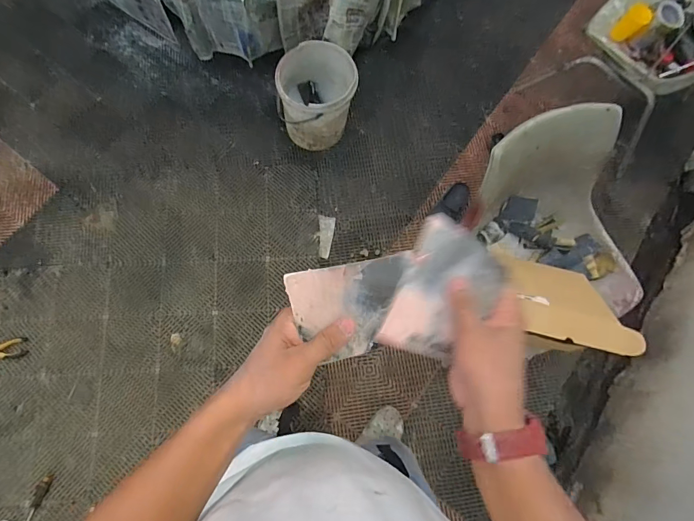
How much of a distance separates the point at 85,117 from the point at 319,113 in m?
1.031

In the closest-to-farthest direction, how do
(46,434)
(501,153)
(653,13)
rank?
(501,153) < (46,434) < (653,13)

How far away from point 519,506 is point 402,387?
114.6 cm

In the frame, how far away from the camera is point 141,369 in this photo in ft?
4.443

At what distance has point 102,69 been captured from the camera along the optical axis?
168.2cm

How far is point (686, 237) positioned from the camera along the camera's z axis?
5.822ft

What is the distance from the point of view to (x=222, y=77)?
1.714 m

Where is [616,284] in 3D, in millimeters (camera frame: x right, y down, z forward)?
(757, 68, 1171)

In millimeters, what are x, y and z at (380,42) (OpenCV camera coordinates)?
(150, -1025, 1858)

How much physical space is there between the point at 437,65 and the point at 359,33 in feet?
1.371

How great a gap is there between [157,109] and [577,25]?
1.957 metres

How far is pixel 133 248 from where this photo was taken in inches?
57.73

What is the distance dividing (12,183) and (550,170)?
1.966m

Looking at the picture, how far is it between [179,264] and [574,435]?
1.697 meters

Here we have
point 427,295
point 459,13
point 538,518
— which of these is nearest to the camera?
point 538,518

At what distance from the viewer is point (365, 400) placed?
1.431 m

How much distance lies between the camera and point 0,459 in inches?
47.71

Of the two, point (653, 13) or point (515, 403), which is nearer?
point (515, 403)

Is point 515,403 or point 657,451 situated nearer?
point 515,403

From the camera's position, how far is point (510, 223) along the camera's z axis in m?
1.226

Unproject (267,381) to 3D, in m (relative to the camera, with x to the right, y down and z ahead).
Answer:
(-0.072, 0.107, 0.344)

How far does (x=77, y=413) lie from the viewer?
4.209 feet
